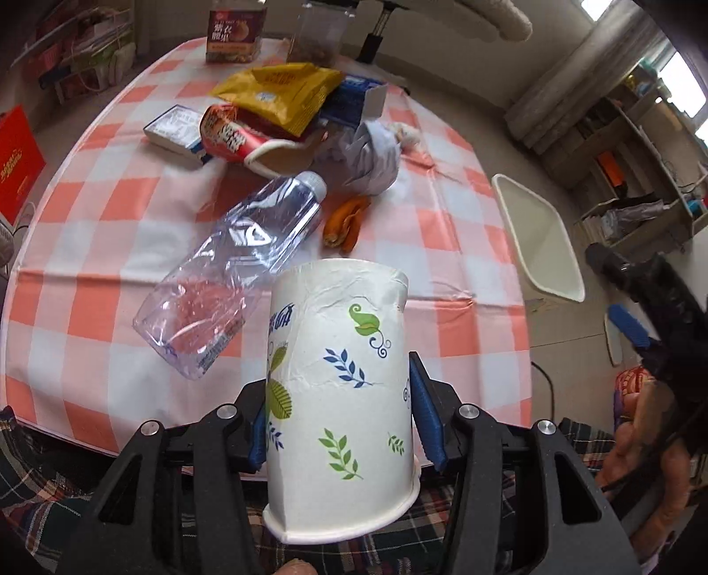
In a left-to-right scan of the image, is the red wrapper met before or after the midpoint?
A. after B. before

B

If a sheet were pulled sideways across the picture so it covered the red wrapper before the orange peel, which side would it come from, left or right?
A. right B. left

B

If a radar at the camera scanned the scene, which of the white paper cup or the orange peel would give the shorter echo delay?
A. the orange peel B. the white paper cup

B

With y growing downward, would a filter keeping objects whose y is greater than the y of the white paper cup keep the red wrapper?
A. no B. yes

A

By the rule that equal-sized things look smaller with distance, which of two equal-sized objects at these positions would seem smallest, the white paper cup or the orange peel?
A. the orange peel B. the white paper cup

A

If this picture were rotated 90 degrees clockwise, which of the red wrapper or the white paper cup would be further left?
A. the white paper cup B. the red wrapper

A

